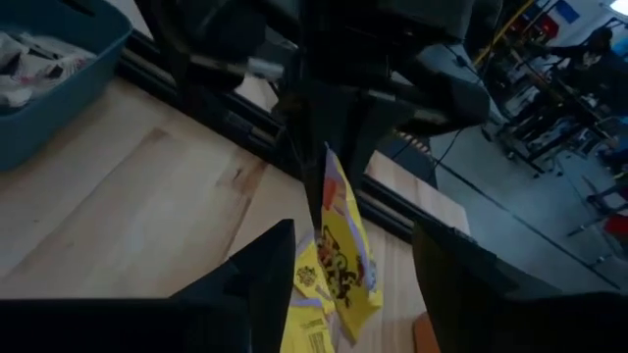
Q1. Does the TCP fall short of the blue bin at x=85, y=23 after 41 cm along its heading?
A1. no

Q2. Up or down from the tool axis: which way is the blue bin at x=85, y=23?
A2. up

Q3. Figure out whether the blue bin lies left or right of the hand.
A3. left

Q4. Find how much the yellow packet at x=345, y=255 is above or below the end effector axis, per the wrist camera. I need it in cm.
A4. down 2.5 cm

